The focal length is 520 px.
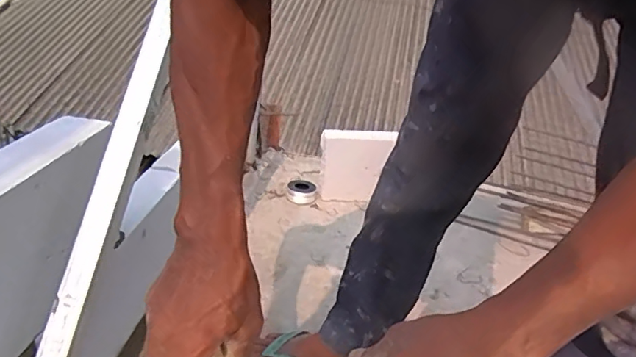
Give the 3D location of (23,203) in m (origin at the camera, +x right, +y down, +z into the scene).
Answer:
(-0.313, 0.027, 0.544)

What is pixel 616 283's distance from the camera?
34.6 centimetres

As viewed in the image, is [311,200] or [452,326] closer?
[452,326]

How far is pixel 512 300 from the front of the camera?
37.3 cm

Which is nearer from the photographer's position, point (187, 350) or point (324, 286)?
point (187, 350)

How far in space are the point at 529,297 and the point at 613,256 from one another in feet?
0.193

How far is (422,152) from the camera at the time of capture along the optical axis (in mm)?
682

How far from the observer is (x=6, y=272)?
53.8 centimetres

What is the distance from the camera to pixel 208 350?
382mm

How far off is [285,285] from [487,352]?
80.6cm

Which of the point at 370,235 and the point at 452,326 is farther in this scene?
the point at 370,235

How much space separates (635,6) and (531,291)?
0.906ft

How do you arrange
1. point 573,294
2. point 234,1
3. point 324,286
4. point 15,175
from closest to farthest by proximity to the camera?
point 573,294 → point 234,1 → point 15,175 → point 324,286

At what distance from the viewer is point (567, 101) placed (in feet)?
4.492

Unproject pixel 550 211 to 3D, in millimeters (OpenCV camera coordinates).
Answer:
(648, 94, 1481)

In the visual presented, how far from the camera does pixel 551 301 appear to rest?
0.356 m

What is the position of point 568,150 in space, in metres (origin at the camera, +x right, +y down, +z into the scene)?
(0.646, -0.070, 1.374)

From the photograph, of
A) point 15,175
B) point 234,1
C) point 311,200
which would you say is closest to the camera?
point 234,1

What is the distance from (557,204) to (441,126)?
0.952 metres

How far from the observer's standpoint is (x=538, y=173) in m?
1.412

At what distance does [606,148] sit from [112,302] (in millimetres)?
734

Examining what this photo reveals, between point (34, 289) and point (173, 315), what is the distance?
29.8 centimetres

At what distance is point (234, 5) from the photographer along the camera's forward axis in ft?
1.275
